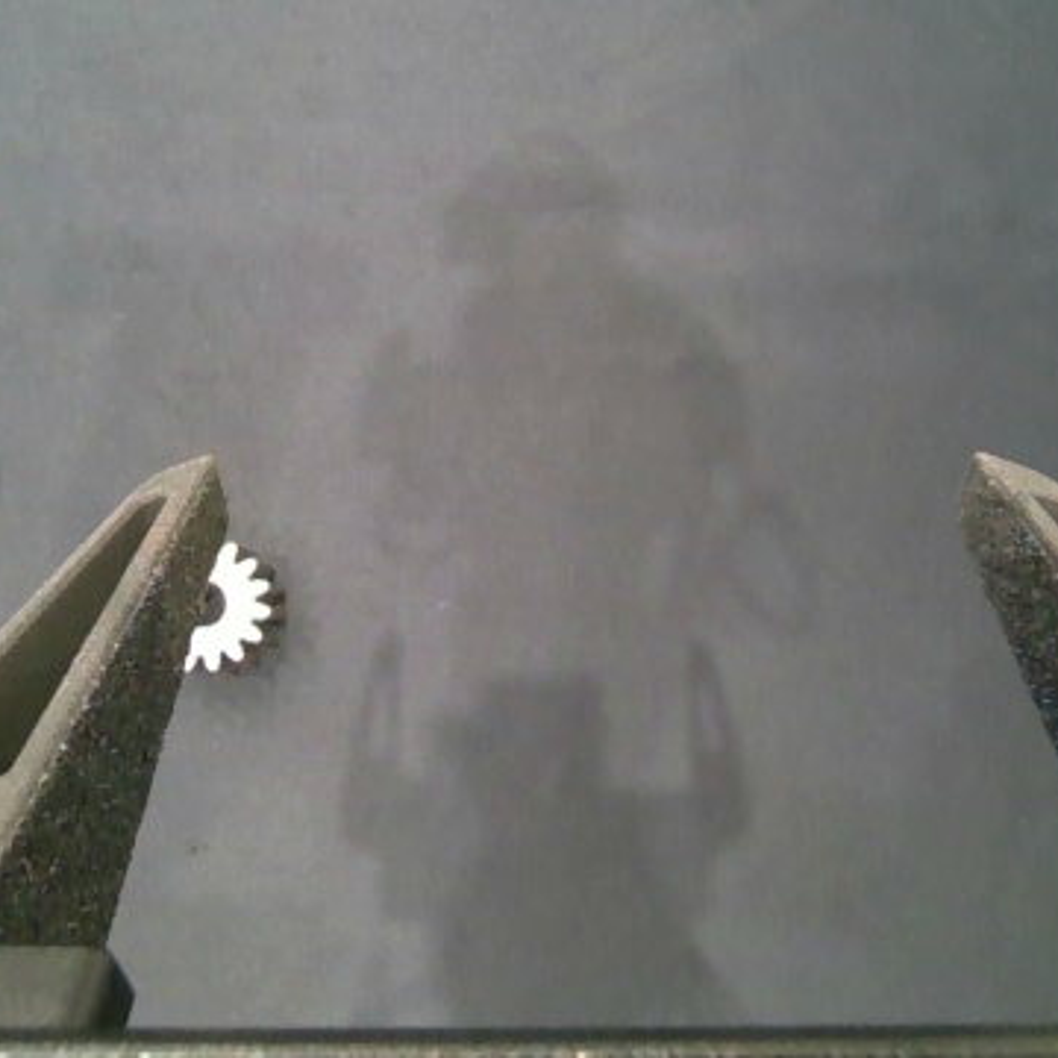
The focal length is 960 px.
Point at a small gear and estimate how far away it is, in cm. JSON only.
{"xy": [245, 603], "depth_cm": 30.3}
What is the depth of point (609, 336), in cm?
34.1
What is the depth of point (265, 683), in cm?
32.4
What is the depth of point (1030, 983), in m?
0.314
